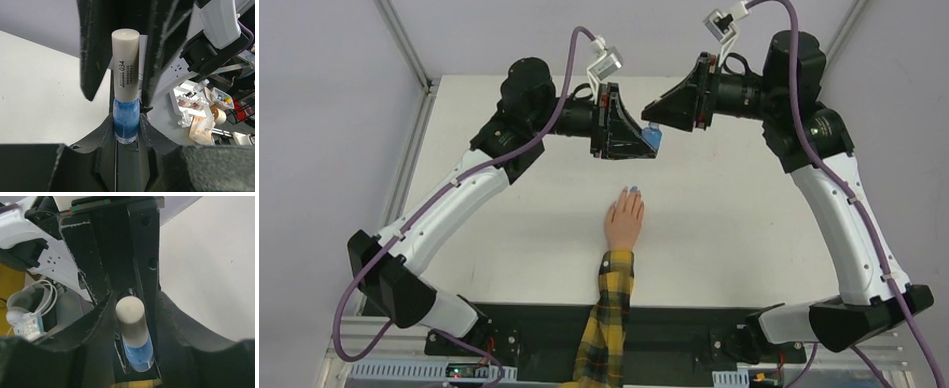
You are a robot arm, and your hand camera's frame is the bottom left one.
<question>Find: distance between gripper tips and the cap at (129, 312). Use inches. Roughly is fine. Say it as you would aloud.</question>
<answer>One inch</answer>
